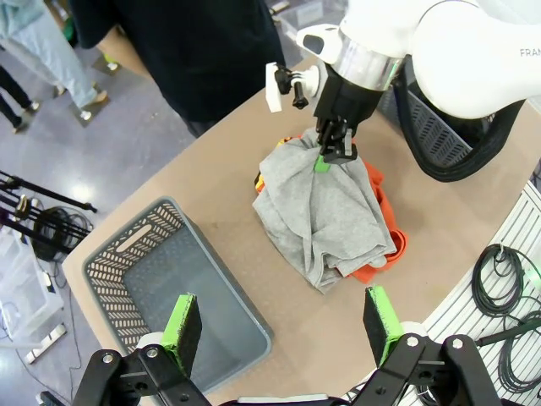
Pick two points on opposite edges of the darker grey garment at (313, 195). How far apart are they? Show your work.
Physical size ≈ 23.5 cm
Opposite edges: (287, 143), (351, 272)
Size in pixels = √((351 − 287)² + (272 − 143)²) = 144 px
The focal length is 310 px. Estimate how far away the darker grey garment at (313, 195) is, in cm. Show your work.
Distance from the camera = focal length × physical size ÷ size in pixels = 310 × 23.5 ÷ 144 = 50.6 cm
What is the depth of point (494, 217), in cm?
52.0
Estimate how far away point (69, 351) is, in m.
1.43
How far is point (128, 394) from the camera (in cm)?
8.6
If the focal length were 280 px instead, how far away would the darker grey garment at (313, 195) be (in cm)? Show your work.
Distance from the camera = focal length × physical size ÷ size in pixels = 280 × 23.5 ÷ 144 = 45.7 cm
